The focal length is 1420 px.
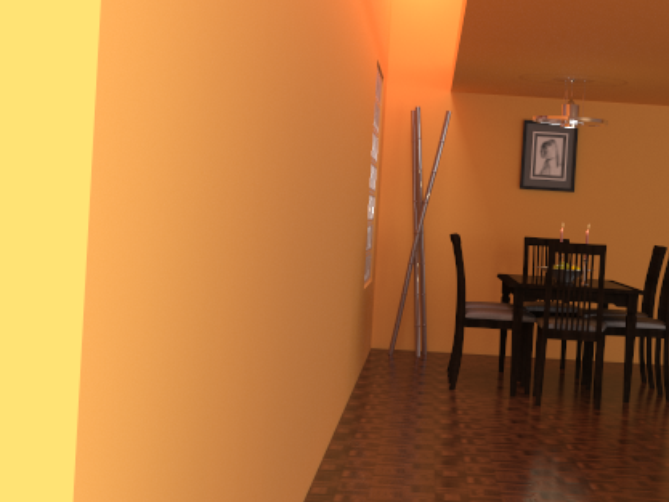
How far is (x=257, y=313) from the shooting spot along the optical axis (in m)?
2.83

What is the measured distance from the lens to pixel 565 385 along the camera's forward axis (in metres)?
7.76

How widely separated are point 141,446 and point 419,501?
2769mm

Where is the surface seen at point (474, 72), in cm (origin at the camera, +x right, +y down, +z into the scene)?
(79, -101, 802)

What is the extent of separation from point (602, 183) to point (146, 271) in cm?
784

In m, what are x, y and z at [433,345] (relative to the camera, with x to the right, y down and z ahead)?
(0.66, 0.62, 9.36)

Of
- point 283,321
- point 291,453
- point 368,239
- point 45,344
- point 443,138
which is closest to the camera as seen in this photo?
point 45,344

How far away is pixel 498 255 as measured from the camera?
30.6 ft

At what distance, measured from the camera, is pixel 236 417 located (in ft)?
8.55

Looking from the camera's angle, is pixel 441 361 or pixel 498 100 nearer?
pixel 441 361

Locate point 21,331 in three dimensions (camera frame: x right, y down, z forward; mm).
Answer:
(-297, 77, 1402)

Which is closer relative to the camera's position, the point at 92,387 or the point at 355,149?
the point at 92,387

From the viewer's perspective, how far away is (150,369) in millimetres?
1751

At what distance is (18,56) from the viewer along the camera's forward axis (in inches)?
54.9

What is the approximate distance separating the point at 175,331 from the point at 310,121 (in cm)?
191

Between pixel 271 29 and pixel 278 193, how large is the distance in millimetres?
426

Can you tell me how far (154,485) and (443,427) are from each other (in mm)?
4229

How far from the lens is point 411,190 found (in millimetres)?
9345

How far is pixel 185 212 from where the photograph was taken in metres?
1.93

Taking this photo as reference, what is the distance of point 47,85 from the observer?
1394 millimetres

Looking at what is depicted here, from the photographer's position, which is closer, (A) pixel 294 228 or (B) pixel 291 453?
(A) pixel 294 228

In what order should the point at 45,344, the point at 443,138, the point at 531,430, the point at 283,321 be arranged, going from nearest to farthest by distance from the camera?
the point at 45,344
the point at 283,321
the point at 531,430
the point at 443,138

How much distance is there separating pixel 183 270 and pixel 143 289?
267 mm
